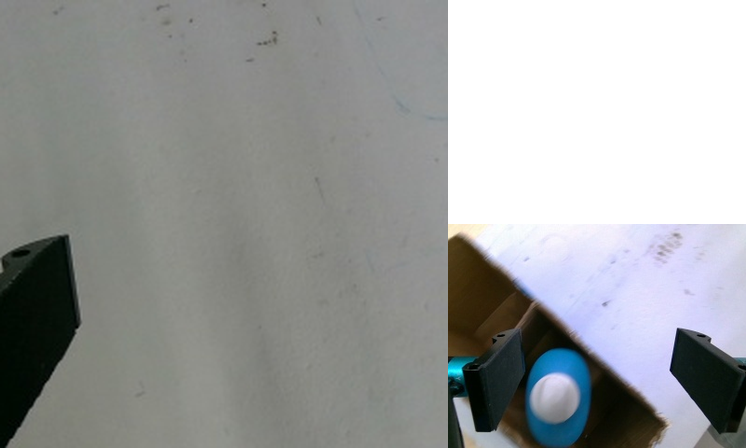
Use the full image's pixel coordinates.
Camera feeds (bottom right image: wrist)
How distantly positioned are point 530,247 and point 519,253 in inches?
0.89

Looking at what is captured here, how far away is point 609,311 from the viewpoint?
0.344 m

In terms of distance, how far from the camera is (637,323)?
0.346 metres

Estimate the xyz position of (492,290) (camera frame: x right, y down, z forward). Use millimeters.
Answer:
(-150, -65, 278)

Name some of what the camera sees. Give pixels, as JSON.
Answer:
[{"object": "white cap", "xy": [552, 397]}, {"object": "bottle", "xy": [559, 411]}]

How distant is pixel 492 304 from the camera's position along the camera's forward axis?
305 mm

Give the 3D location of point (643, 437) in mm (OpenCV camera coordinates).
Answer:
(43, 92, 188)

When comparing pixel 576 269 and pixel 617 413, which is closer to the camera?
pixel 617 413

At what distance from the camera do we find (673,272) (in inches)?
14.28

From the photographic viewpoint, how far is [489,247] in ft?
1.097

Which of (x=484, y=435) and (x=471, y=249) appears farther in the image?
(x=484, y=435)

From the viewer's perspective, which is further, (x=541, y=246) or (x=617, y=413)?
(x=541, y=246)

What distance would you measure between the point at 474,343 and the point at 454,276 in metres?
0.119

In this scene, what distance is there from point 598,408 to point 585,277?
0.217m

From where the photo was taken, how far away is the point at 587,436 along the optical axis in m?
0.318

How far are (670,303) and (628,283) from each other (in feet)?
0.266

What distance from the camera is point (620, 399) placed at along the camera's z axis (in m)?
0.321

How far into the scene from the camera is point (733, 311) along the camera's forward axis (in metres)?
0.366
